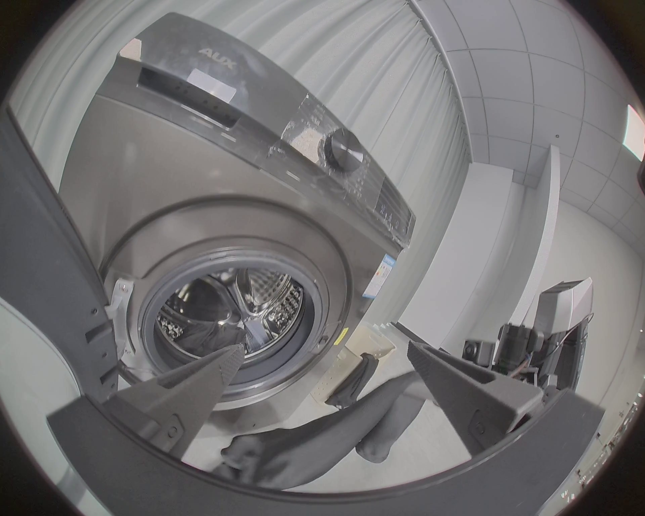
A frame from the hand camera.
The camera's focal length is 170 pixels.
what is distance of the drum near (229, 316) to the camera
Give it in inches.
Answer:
around 22.2 inches
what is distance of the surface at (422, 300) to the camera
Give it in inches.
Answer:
around 86.0 inches
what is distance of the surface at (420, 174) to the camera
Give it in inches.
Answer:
around 49.9 inches
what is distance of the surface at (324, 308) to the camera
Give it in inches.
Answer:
around 13.5 inches
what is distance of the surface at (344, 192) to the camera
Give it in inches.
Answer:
around 9.5 inches
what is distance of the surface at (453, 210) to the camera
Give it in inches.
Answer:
around 82.3 inches
